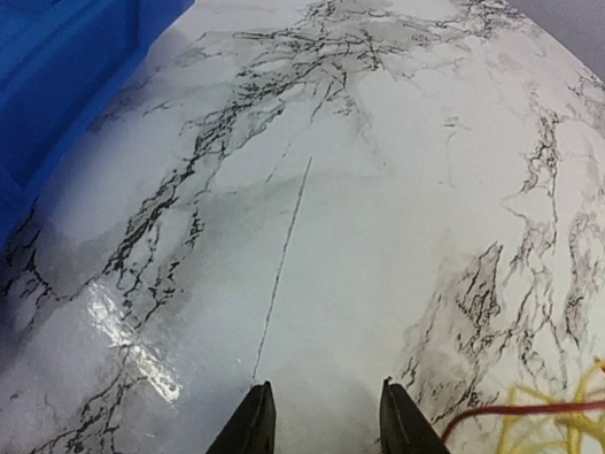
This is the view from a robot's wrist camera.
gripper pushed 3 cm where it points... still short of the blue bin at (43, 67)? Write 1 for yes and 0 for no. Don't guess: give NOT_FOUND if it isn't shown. 0
